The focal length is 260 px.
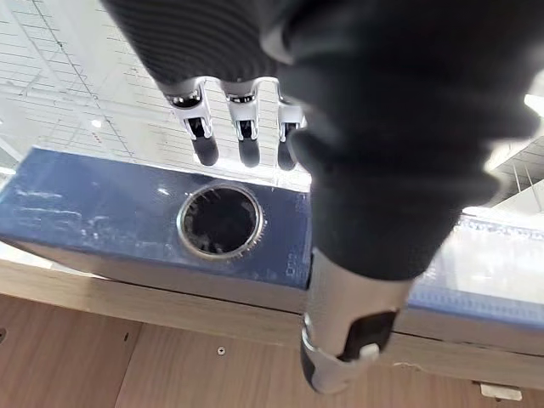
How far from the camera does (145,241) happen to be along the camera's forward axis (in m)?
0.12

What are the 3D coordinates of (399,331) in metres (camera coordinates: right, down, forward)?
(0.079, 0.080, 0.171)

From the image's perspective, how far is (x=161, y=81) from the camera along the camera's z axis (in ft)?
0.23

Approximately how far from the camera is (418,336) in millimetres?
172

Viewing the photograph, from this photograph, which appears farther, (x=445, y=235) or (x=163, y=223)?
(x=163, y=223)

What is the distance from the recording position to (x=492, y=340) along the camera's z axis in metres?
0.15

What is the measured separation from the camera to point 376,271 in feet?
0.18

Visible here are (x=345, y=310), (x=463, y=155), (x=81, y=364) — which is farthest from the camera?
(x=81, y=364)

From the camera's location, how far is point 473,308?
12.6cm

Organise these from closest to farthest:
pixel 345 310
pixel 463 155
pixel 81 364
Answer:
pixel 463 155
pixel 345 310
pixel 81 364

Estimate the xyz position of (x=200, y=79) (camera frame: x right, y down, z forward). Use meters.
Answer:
(-0.026, -0.043, 0.085)

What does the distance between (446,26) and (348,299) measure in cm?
5.4

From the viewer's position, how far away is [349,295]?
6.2 cm

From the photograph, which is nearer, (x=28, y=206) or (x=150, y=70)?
(x=150, y=70)

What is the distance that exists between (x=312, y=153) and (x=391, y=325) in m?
0.05

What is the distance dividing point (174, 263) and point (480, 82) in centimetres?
12.2

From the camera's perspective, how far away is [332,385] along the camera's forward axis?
3.37 inches

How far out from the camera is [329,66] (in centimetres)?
4.1

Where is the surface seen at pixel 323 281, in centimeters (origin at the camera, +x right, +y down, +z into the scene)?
(1.1, 1.8, 6.5)

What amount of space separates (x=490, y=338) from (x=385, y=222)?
162 mm

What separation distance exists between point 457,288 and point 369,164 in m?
0.12

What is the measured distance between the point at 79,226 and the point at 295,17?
0.441ft

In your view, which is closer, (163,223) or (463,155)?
(463,155)
